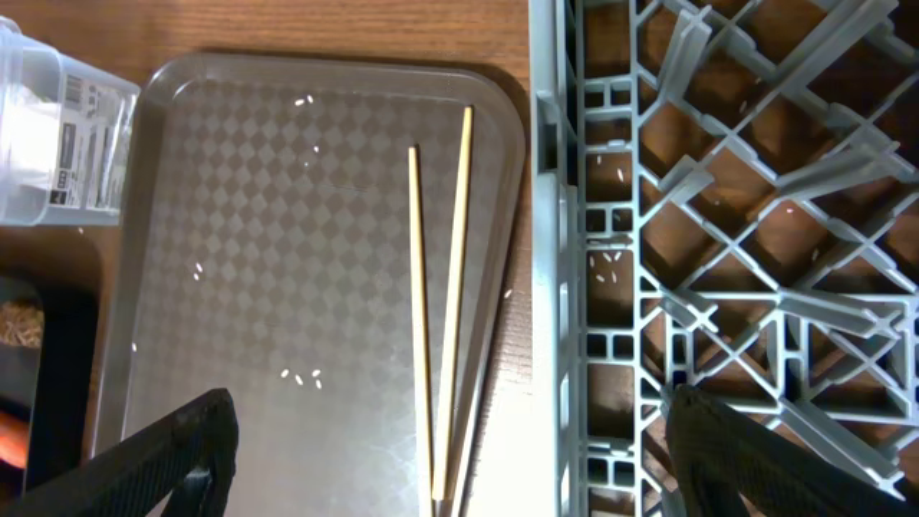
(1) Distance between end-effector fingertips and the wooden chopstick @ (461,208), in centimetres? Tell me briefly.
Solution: The distance from the fingertips to the wooden chopstick @ (461,208) is 19.7 centimetres.
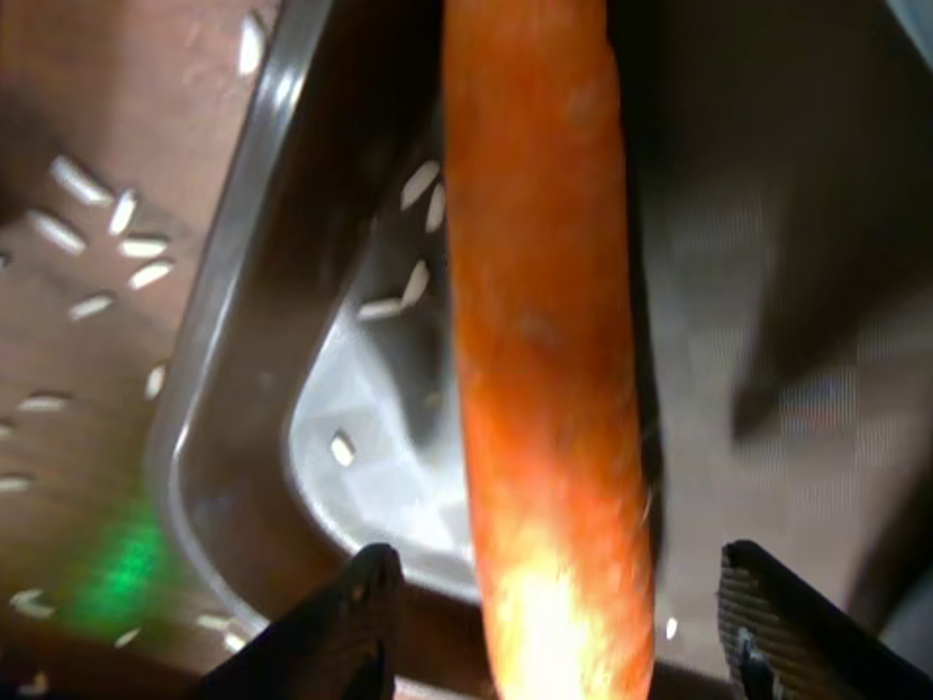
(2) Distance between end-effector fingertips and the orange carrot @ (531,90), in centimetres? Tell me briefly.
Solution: The distance from the fingertips to the orange carrot @ (531,90) is 6.8 centimetres.
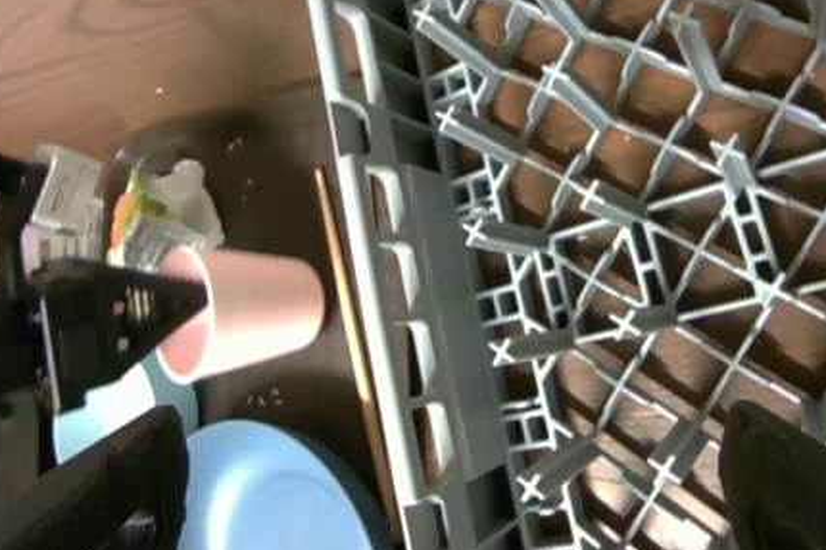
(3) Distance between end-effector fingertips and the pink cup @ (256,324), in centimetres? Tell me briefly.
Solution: The distance from the fingertips to the pink cup @ (256,324) is 29.5 centimetres.
